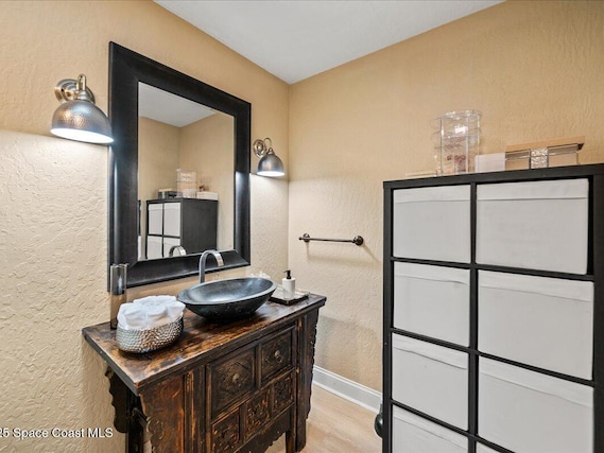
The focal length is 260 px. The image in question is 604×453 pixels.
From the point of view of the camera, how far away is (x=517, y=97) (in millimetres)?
1332

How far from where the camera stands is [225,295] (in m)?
1.53

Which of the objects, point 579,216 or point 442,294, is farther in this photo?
point 442,294

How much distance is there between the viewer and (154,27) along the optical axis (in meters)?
1.44

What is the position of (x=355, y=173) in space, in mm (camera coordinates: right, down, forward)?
(392, -390, 1911)

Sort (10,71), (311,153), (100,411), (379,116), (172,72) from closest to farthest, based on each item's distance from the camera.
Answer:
1. (10,71)
2. (100,411)
3. (172,72)
4. (379,116)
5. (311,153)

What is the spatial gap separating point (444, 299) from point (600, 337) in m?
0.47

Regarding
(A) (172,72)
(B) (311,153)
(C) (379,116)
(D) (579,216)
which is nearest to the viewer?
(D) (579,216)

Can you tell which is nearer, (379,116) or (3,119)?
(3,119)

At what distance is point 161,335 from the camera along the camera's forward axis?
40.0 inches

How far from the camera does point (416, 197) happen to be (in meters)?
1.22

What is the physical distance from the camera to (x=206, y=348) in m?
1.05

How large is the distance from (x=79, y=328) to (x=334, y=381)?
165cm

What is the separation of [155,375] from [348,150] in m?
1.72

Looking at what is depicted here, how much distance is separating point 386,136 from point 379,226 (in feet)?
2.02

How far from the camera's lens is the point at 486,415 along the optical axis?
1.03 meters

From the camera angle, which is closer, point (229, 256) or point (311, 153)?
point (229, 256)

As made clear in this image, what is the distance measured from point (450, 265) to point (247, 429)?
1192 mm

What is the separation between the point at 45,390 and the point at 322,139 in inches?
81.5

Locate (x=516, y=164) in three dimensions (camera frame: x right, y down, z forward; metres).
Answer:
(0.98, -0.28, 1.17)

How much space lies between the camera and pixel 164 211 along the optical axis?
4.87 ft

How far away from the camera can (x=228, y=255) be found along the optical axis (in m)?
1.80

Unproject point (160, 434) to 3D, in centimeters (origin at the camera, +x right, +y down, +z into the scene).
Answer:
(-50, 73, 94)
